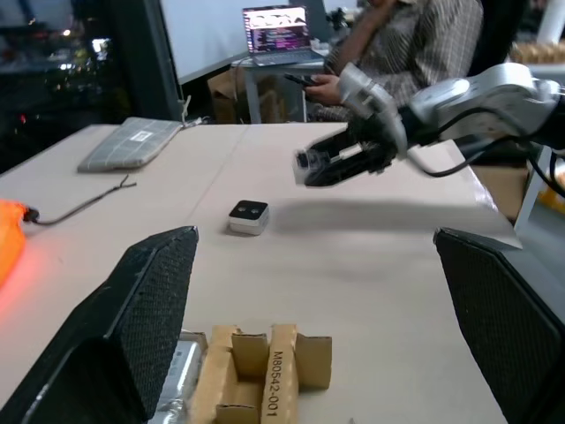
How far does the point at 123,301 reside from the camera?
0.063m

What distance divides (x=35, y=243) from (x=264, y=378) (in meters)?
0.347

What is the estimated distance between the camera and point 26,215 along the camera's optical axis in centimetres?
41.2

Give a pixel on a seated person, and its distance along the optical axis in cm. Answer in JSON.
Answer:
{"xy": [397, 44], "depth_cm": 98.4}

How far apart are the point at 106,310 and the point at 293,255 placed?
31.5 cm

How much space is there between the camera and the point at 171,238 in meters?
0.087

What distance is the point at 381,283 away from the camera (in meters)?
0.326

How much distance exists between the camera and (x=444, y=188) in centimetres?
46.4

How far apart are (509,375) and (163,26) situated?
1348 millimetres

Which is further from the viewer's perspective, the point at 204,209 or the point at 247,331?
the point at 204,209

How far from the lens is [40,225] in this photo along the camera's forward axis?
1.491 ft

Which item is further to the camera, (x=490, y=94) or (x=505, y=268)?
(x=490, y=94)

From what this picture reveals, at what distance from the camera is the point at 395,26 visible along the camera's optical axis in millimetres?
975

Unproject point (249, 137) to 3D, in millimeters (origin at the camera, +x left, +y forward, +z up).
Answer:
(64, 665, 148)

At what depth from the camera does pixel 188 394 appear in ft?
0.684

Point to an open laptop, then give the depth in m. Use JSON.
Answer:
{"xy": [274, 33], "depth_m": 1.514}

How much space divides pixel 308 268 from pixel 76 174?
455 millimetres

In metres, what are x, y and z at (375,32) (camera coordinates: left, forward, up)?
(-0.272, 1.025, 0.542)

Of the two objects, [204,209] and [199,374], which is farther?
[204,209]
